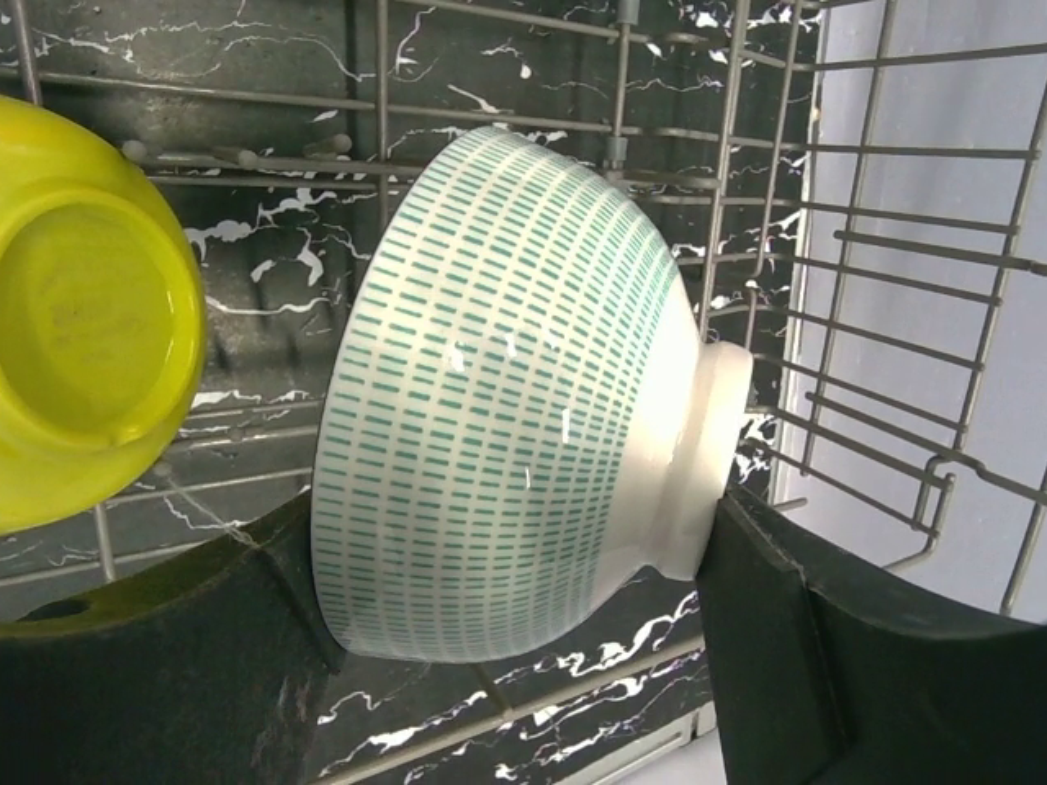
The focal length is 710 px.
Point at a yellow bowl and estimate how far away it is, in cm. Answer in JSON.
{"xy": [36, 295], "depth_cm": 14.7}
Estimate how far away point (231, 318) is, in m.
0.299
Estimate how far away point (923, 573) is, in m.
0.457
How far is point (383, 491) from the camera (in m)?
0.105
